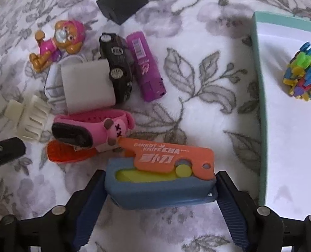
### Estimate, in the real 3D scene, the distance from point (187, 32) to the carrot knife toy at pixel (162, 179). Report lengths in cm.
15.1 cm

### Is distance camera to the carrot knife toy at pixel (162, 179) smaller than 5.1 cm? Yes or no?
no

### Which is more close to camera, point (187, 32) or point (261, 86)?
point (261, 86)

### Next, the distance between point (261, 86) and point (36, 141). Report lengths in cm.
22.9 cm

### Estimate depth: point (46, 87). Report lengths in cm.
16.2 cm

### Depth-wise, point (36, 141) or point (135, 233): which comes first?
point (135, 233)

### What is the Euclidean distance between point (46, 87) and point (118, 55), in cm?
7.9 cm

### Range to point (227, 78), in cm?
15.7 cm

